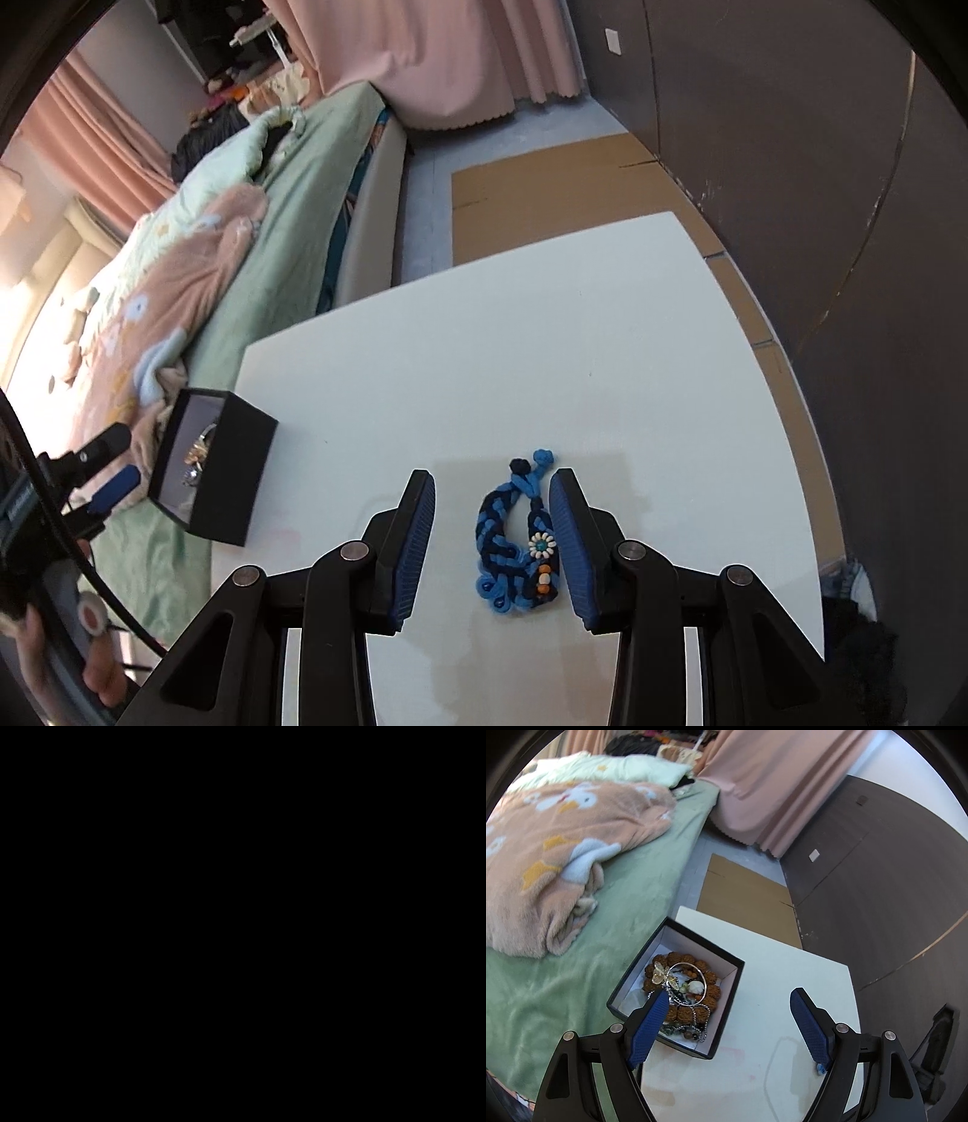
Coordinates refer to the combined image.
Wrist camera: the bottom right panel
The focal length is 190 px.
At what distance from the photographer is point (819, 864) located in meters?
1.128

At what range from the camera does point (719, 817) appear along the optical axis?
1202mm

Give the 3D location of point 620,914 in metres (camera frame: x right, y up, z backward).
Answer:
(-0.156, 0.036, -0.235)

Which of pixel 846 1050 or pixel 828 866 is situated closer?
pixel 846 1050

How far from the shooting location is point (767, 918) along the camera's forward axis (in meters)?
1.110

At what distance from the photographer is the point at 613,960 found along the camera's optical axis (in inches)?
7.83

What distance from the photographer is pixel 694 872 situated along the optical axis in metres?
1.048

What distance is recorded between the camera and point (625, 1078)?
4.3cm

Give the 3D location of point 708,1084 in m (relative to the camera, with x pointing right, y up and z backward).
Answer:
(-0.024, -0.170, -0.169)

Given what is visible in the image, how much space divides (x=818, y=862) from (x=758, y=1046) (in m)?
1.305

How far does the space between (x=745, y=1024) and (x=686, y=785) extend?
90.7 centimetres

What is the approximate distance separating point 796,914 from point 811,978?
1012 millimetres

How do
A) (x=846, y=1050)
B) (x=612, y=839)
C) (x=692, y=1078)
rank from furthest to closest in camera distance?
(x=612, y=839) > (x=692, y=1078) > (x=846, y=1050)

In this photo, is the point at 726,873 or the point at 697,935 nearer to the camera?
the point at 697,935

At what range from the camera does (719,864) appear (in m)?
1.206

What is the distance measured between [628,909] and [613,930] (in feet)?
0.138

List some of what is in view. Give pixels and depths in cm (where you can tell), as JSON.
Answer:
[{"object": "green sheet", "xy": [576, 986], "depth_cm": 15.5}, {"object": "black jewelry box", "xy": [727, 1001], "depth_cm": 18.7}, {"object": "white table", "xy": [787, 971], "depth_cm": 32.0}, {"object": "peach blanket", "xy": [561, 851]}, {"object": "brown bead bracelet", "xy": [711, 992]}]

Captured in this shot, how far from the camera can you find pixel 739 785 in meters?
1.054
